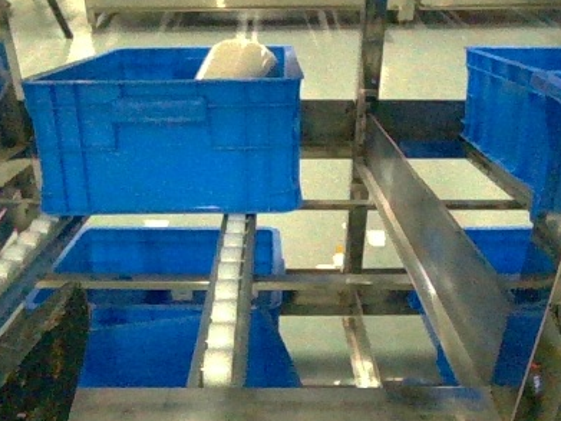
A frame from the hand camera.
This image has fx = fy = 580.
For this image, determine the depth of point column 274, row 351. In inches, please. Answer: Around 34.1 inches.
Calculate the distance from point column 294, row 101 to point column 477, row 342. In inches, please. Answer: Around 12.6 inches.
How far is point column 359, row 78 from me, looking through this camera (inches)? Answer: Around 40.5 inches.
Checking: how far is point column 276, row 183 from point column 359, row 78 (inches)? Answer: Around 16.8 inches.
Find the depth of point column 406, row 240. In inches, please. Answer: Around 29.2 inches.
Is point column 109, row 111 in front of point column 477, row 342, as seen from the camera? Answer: No.
